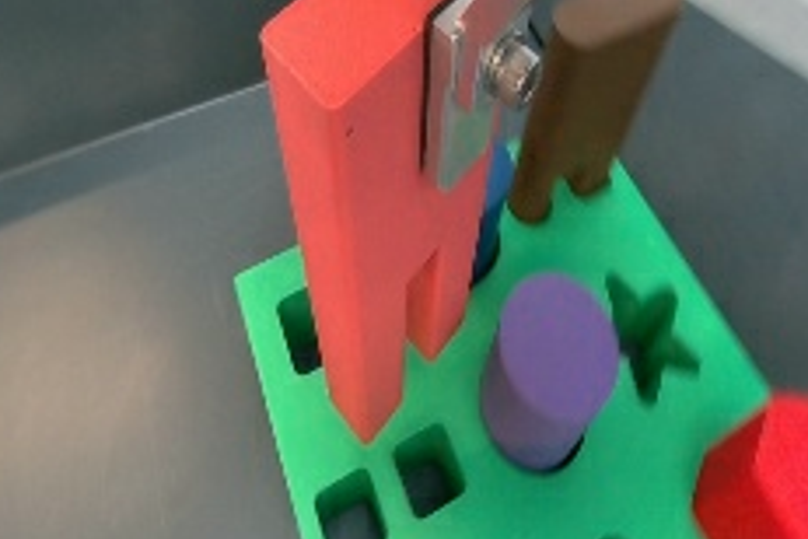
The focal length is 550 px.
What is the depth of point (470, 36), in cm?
11.6
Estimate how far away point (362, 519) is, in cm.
28.1
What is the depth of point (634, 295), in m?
0.292
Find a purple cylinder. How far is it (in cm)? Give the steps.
Location: (550, 369)
Endpoints: (492, 356), (609, 392)
Size in the image = sqrt((609 - 492)**2 + (392 - 356)**2) = 122 px
Actual size ~ 4.7 cm
Depth = focal length * actual size / size in the image = 550 * 4.7 / 122 = 21.2 cm
